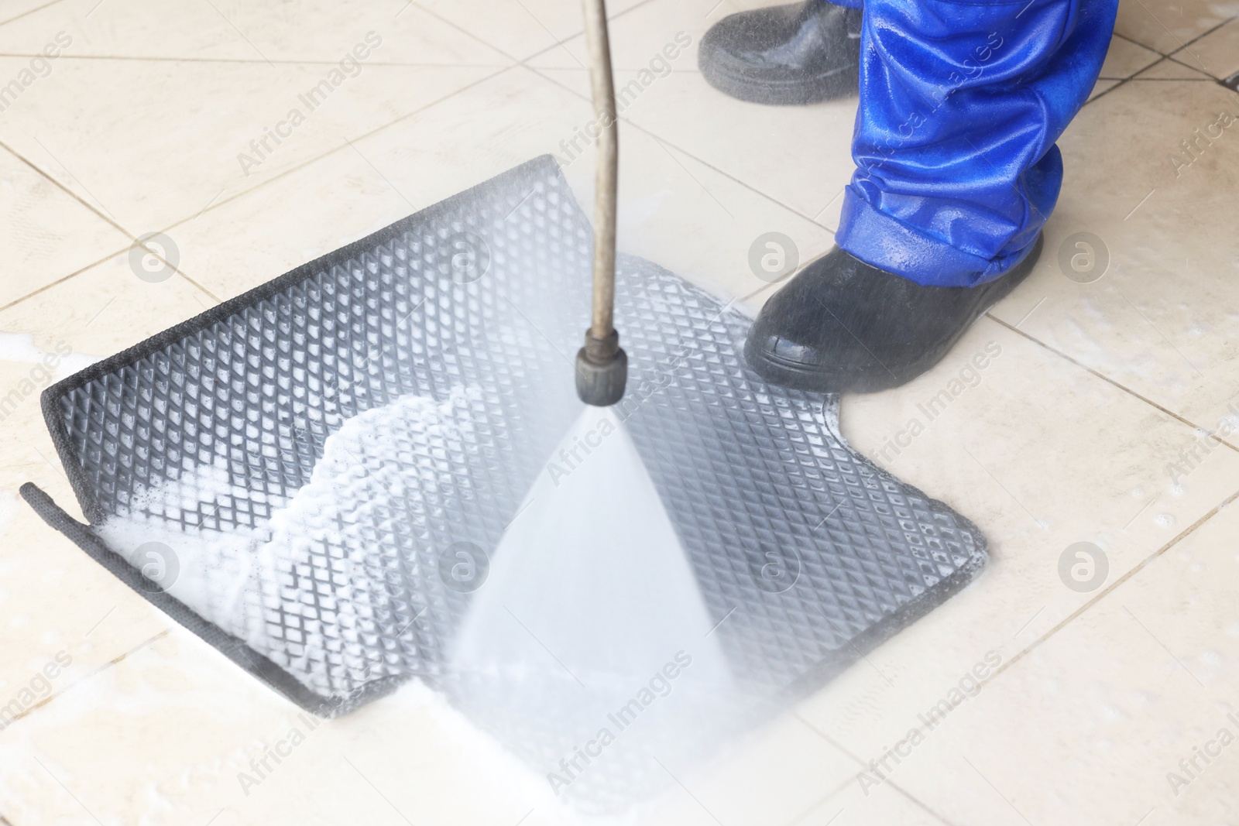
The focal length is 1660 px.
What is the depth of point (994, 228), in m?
1.431
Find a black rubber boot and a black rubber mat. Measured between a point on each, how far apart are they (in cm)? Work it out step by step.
Black rubber boot: pixel (864, 324), depth ≈ 144.5 cm
Black rubber mat: pixel (476, 460), depth ≈ 136.1 cm
Gap across the image ≈ 34.9 cm
Depth gap = 144.5 - 136.1 = 8.4 cm
Total distance = √(gap across the image² + depth gap²) = √(34.9² + 8.4²) = 35.9 cm
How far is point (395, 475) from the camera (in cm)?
135.2
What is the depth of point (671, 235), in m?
1.618
